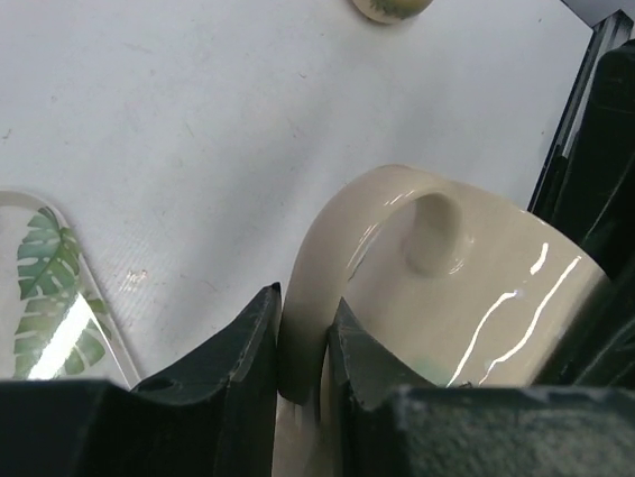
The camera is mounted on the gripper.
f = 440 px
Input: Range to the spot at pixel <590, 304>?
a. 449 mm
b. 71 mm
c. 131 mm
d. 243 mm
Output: c.
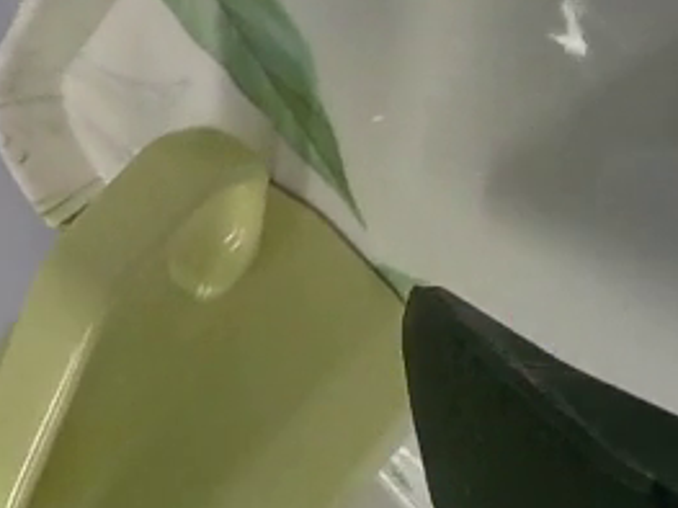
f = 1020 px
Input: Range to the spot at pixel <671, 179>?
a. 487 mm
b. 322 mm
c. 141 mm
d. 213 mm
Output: c.
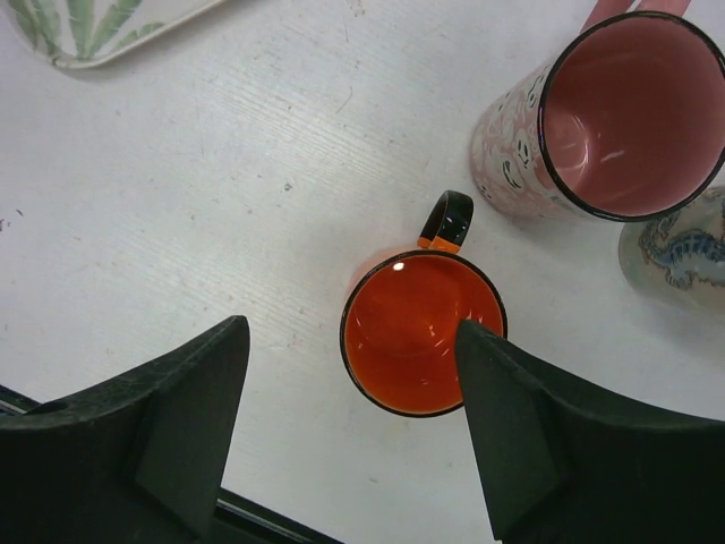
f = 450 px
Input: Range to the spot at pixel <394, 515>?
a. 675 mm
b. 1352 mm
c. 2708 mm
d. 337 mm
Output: d.
